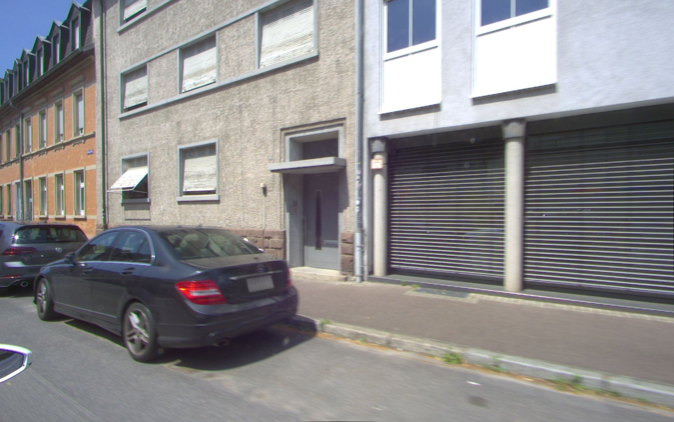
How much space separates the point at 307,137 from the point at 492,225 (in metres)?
4.45

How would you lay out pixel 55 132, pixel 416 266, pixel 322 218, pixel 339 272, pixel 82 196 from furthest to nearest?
pixel 55 132
pixel 82 196
pixel 322 218
pixel 339 272
pixel 416 266

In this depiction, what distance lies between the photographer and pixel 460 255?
637 cm

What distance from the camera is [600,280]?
5.38m

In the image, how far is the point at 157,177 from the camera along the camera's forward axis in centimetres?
1140

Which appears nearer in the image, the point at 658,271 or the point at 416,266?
the point at 658,271

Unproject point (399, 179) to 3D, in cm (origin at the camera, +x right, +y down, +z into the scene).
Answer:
(137, -81, 761)

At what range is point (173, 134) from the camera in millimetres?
10878

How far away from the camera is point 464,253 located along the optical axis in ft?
20.9

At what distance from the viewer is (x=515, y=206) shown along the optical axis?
5.59 metres

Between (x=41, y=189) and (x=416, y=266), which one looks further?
(x=41, y=189)

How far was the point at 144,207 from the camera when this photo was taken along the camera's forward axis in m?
12.0

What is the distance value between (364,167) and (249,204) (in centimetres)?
351

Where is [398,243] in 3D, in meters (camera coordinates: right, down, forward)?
(1.30, 0.52, 7.28)

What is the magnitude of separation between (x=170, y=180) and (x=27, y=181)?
14932 mm

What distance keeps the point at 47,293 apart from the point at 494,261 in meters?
7.20

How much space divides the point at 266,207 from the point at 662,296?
24.7 feet

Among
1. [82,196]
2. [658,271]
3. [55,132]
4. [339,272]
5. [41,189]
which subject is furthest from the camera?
[41,189]

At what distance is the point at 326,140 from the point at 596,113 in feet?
16.8

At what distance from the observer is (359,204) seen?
700 centimetres

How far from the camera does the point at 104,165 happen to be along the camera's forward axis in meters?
13.6

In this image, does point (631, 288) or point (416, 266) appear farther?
point (416, 266)

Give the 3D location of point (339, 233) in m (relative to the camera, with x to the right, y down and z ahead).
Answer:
(0.05, 0.35, 7.94)
